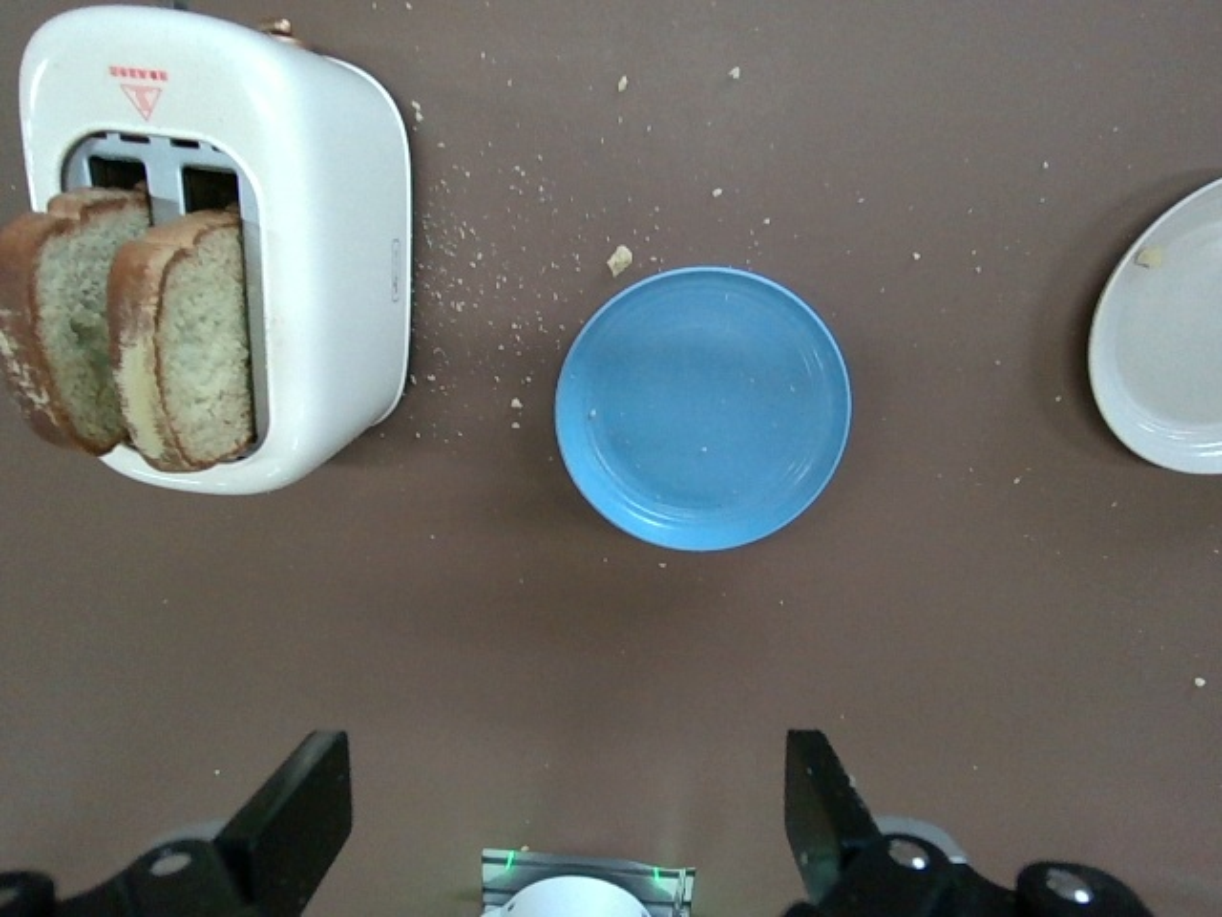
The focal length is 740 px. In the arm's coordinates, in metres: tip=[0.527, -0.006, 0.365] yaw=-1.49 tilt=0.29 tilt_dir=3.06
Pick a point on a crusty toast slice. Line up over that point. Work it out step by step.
Crusty toast slice: pixel (58, 253)
Going straight down, the gripper lands at: (625, 363)
Error right in the picture ~ -0.213 m
Error up in the picture ~ 0.096 m
Picture right, in the arm's axes = (cos(yaw), sin(yaw)) = (cos(-1.49), sin(-1.49)) = (0.081, -0.997)
Picture up, in the arm's axes = (-sin(yaw), cos(yaw)) = (0.997, 0.081)
Move = error right * picture right + error up * picture up = -0.213 * (0.081, -0.997) + 0.096 * (0.997, 0.081) = (0.078, 0.220) m
New position = tip + move = (0.527, -0.006) + (0.078, 0.220) = (0.605, 0.214) m
Distance to move = sqrt(0.078**2 + 0.220**2) = 0.233 m
Lined up already (within 0.02 m)? 0.233 >= 0.02, so no
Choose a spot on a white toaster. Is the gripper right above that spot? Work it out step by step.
White toaster: pixel (218, 113)
Going straight down, the gripper lands at: (625, 363)
Error right in the picture ~ -0.166 m
Error up in the picture ~ 0.149 m
Picture right, in the arm's axes = (cos(yaw), sin(yaw)) = (cos(-1.49), sin(-1.49)) = (0.081, -0.997)
Picture up, in the arm's axes = (-sin(yaw), cos(yaw)) = (0.997, 0.081)
Move = error right * picture right + error up * picture up = -0.166 * (0.081, -0.997) + 0.149 * (0.997, 0.081) = (0.135, 0.178) m
New position = tip + move = (0.527, -0.006) + (0.135, 0.178) = (0.662, 0.172) m
Distance to move = sqrt(0.135**2 + 0.178**2) = 0.223 m
Lined up (within 0.02 m)? 0.223 >= 0.02, so no
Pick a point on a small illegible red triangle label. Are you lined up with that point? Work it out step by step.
Small illegible red triangle label: pixel (142, 96)
Going straight down, the gripper lands at: (625, 363)
Error right in the picture ~ -0.196 m
Error up in the picture ~ 0.155 m
Picture right, in the arm's axes = (cos(yaw), sin(yaw)) = (cos(-1.49), sin(-1.49)) = (0.081, -0.997)
Picture up, in the arm's axes = (-sin(yaw), cos(yaw)) = (0.997, 0.081)
Move = error right * picture right + error up * picture up = -0.196 * (0.081, -0.997) + 0.155 * (0.997, 0.081) = (0.139, 0.208) m
New position = tip + move = (0.527, -0.006) + (0.139, 0.208) = (0.666, 0.202) m
Distance to move = sqrt(0.139**2 + 0.208**2) = 0.250 m
Lined up (within 0.02 m)? 0.250 >= 0.02, so no
